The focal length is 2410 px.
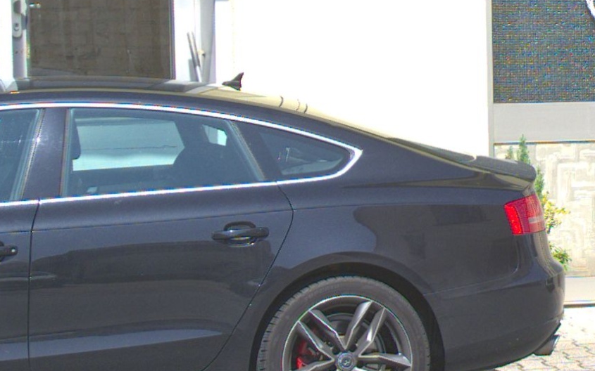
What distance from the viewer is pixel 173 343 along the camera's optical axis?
8793 mm

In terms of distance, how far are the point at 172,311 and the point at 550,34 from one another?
410 cm

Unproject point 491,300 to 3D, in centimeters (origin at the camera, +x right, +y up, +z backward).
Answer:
(73, -43, -908)

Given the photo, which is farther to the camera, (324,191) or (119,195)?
(119,195)

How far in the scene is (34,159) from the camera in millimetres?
8963

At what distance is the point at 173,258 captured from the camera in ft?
28.8

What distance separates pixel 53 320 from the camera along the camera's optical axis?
28.6ft

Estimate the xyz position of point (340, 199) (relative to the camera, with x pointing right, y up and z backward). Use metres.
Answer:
(0.16, -0.05, -8.95)

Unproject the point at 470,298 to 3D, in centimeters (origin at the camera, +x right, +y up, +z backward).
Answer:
(66, -43, -925)

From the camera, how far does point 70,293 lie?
8669 mm

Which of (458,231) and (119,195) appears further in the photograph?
(119,195)

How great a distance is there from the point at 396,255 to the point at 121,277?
103cm

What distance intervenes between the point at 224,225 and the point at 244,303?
0.96ft

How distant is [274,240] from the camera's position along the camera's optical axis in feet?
29.0

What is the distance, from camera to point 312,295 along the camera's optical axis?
29.3 ft

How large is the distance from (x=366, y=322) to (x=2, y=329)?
1.44 metres

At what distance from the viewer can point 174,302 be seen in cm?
873

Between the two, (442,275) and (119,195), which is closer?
(442,275)

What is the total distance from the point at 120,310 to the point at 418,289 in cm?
124

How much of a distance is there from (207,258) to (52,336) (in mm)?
620

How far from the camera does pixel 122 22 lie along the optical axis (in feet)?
51.3
